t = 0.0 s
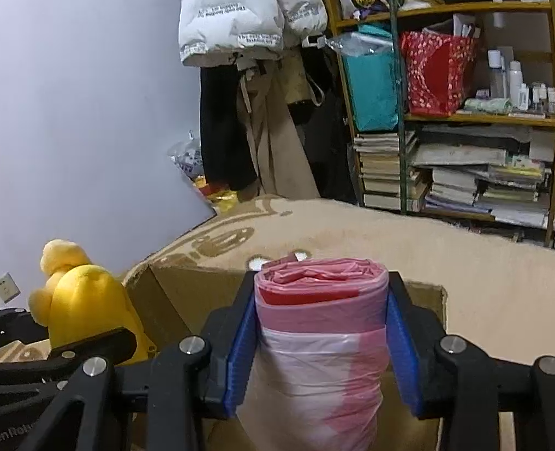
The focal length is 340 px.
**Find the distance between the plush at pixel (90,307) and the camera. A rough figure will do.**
159 millimetres.

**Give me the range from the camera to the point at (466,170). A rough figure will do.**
920 millimetres.

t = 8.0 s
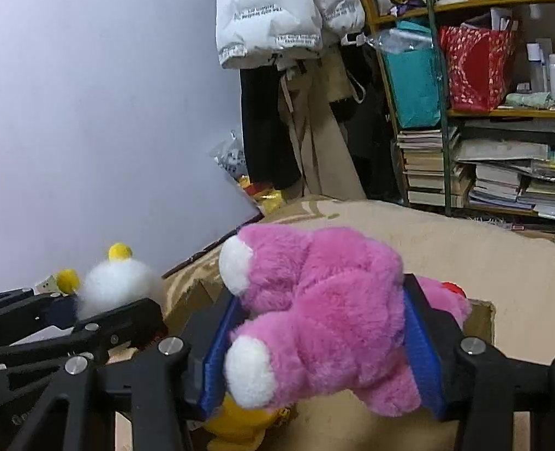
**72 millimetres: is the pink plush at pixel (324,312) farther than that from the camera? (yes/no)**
Yes.

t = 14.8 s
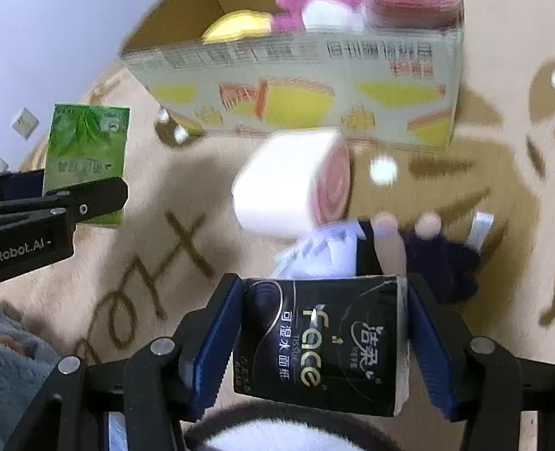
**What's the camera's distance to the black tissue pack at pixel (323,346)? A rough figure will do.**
102 millimetres.

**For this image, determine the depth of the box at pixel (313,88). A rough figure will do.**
204 millimetres.

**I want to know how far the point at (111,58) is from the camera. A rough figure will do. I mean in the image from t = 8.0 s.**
1020 millimetres.

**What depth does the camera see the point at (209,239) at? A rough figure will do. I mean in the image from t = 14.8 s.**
268 millimetres.

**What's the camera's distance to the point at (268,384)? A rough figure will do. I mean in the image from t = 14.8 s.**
109 millimetres.

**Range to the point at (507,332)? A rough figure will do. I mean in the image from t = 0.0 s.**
250 millimetres.

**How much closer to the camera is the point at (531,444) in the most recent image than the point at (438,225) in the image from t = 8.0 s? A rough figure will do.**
316 millimetres.

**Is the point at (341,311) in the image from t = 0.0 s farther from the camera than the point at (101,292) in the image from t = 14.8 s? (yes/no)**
No.

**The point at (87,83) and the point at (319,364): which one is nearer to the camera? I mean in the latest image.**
The point at (319,364).

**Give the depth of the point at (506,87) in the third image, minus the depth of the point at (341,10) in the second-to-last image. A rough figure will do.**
-611 millimetres.

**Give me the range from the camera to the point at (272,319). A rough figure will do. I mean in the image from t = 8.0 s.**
100 millimetres.

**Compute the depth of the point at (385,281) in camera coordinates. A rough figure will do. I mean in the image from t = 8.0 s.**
103 millimetres.

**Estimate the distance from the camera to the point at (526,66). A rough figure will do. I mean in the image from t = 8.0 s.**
722 millimetres.

